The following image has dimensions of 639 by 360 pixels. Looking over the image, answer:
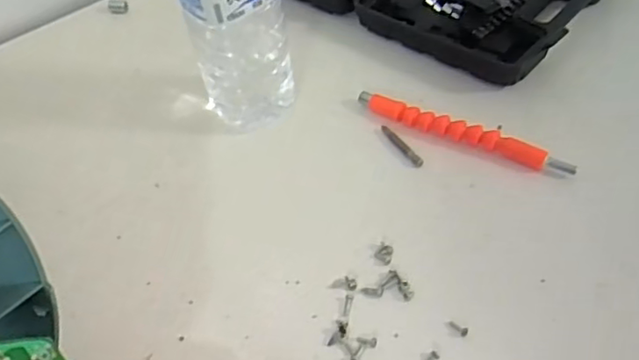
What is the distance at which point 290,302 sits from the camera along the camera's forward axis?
38.8 centimetres

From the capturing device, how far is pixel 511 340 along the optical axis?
36.1cm

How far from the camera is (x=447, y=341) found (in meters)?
0.359

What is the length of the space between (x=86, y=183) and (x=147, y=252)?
0.084 metres

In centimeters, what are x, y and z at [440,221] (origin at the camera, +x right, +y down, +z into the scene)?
(8.1, 2.8, 41.4)

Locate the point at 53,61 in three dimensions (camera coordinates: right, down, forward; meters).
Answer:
(-0.242, -0.108, 0.565)

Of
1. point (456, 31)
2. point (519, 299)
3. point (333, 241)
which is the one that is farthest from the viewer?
point (456, 31)

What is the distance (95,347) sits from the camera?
37.5cm

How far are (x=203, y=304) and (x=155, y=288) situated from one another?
3.5 cm

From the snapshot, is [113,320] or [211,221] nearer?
[113,320]

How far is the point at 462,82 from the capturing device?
504 millimetres

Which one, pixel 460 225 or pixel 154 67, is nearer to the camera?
pixel 460 225

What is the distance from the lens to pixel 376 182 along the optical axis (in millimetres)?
444

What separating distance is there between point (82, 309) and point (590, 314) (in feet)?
1.019

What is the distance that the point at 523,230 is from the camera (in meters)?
0.407

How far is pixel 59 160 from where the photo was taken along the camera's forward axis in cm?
47.8

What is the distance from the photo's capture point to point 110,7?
61.2 centimetres

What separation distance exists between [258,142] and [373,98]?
0.096 meters

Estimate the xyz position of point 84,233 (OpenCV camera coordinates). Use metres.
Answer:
(-0.163, 0.037, 0.431)

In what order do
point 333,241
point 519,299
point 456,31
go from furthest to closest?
1. point 456,31
2. point 333,241
3. point 519,299

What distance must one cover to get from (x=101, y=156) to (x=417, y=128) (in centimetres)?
24.4

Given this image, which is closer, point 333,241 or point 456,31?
point 333,241

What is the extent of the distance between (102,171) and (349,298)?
217 mm
